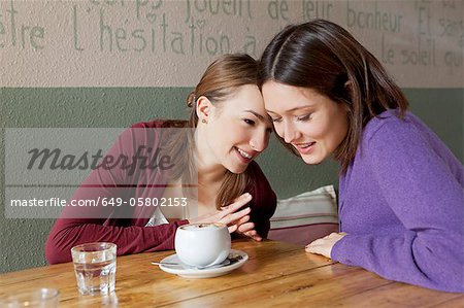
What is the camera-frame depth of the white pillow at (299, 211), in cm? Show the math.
Opposite edges: (268, 232), (338, 210)
True size across the line of sight ≈ 27.9 cm
Size in the image = √((338 - 268)² + (232 - 210)²) = 73 px
Focal length ≈ 560 px
Distance from the camera = focal length × true size / size in the image = 560 × 27.9 / 73 = 214.0 cm
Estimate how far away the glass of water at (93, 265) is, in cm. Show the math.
Opposite edges: (93, 242), (93, 294)
True size across the line of sight ≈ 8.6 cm
Size in the image = 294 - 242 = 52 px
Distance from the camera = focal length × true size / size in the image = 560 × 8.6 / 52 = 92.6 cm
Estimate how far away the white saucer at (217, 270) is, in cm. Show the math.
Opposite edges: (152, 264), (248, 256)
True size across the line of sight ≈ 17.1 cm
Size in the image = √((248 - 152)² + (264 - 256)²) = 96 px
Distance from the camera = focal length × true size / size in the image = 560 × 17.1 / 96 = 99.8 cm
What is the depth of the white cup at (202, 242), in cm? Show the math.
Opposite edges: (174, 245), (231, 245)
True size across the line of sight ≈ 10.1 cm
Size in the image = 231 - 174 = 57 px
Distance from the camera = focal length × true size / size in the image = 560 × 10.1 / 57 = 99.2 cm
